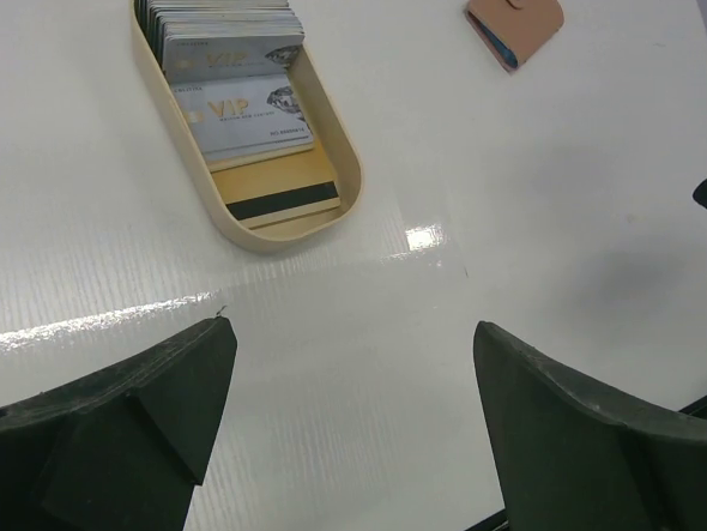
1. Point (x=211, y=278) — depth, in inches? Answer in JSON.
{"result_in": 12.2}
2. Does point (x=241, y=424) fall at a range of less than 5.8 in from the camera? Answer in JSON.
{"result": false}
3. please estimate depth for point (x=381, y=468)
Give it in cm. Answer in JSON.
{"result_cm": 33.1}
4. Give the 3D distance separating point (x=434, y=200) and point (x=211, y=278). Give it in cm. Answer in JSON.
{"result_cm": 19.2}
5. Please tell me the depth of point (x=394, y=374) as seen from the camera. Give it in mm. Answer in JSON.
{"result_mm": 348}
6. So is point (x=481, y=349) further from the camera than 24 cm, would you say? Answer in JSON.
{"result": false}
